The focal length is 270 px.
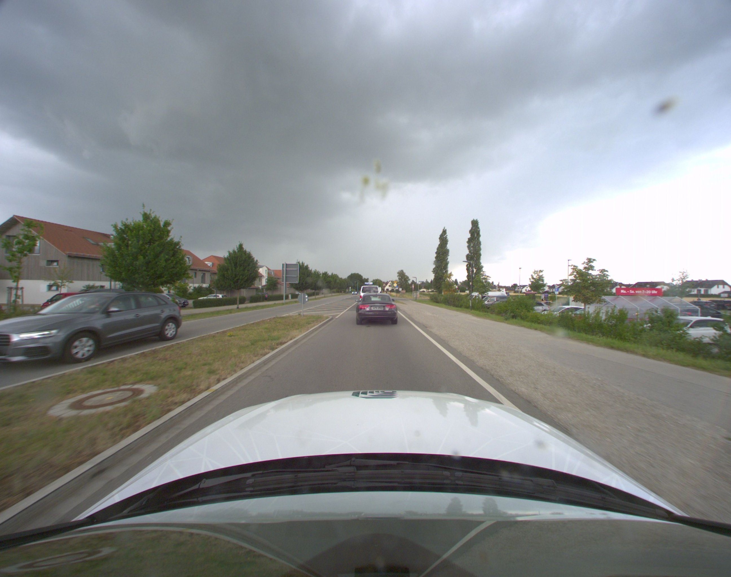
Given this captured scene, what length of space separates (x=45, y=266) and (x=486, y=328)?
4751cm

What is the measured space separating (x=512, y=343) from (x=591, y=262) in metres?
12.6

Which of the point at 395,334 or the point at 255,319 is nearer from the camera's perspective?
the point at 395,334

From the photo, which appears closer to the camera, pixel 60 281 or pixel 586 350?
pixel 586 350

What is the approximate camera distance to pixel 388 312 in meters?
11.1

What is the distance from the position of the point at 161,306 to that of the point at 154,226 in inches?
473

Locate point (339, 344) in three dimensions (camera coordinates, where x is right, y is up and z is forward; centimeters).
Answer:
(-87, -159, 763)

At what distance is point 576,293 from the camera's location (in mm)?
16179

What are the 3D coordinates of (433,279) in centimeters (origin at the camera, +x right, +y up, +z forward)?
(1387, 175, 6067)

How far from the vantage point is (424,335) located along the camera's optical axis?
29.3 feet

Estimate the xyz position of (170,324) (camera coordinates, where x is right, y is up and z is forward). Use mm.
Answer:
(-6433, -1191, 8802)

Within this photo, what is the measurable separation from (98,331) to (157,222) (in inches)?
546

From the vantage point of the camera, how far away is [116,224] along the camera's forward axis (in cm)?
1638

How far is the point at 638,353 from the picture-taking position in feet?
23.9

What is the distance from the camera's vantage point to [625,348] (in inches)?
304

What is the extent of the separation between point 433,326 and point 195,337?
8.73 meters

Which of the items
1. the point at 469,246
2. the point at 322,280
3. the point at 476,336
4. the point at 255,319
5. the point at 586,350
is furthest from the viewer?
the point at 322,280

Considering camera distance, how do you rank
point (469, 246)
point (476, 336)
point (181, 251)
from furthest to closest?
point (469, 246) > point (181, 251) > point (476, 336)

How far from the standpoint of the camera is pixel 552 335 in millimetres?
10222

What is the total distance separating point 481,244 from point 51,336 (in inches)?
2441

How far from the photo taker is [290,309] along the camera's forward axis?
23449 mm

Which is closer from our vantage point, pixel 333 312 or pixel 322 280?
pixel 333 312

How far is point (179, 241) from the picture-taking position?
1804 centimetres
